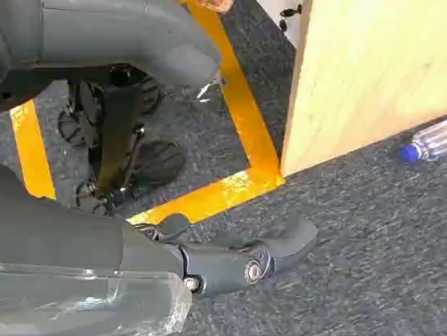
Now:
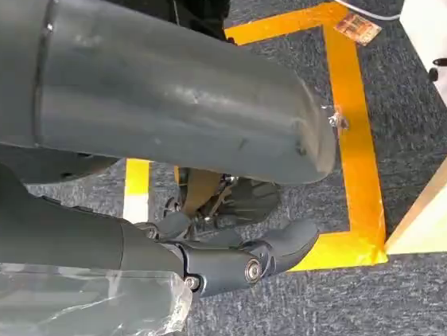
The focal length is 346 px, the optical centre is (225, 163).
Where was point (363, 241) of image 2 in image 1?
[263, 172]
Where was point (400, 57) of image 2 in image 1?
[255, 20]
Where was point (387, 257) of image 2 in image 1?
[284, 179]
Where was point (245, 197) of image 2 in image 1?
[153, 164]
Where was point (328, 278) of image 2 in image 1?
[243, 211]
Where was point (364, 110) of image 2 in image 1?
[238, 67]
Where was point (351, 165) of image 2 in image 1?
[238, 114]
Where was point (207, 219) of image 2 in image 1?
[122, 190]
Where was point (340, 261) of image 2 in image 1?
[248, 194]
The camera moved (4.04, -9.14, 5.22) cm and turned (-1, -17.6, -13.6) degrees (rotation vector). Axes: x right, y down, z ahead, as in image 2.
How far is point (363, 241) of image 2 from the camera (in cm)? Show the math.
Same point in image 1: (263, 172)
Lens distortion: small
Corrected for the turn = (263, 172) rotated by (1, 17.6, 13.6) degrees = (374, 189)
Parallax in y = 189 - 241 = -52 px
Pixels from centre = 189 - 163 = 26 px
Depth = (focal length * move down - pixels from centre * move ahead) / parallax = (346 * (-9.14) - 26 * 5.22) / (-52) = (-3162.44 - 135.72) / (-52) = -3298.16 / (-52) = 63.4 cm
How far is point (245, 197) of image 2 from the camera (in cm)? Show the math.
Same point in image 1: (153, 164)
Lens distortion: small
Corrected for the turn = (153, 164) rotated by (1, 17.6, 13.6) degrees = (262, 154)
Parallax in y = 154 - 197 = -43 px
Pixels from centre = 154 - 163 = -9 px
Depth = (focal length * move down - pixels from centre * move ahead) / parallax = (346 * (-9.14) - (-9) * 5.22) / (-43) = (-3162.44 - (-46.98)) / (-43) = -3115.46 / (-43) = 72.5 cm
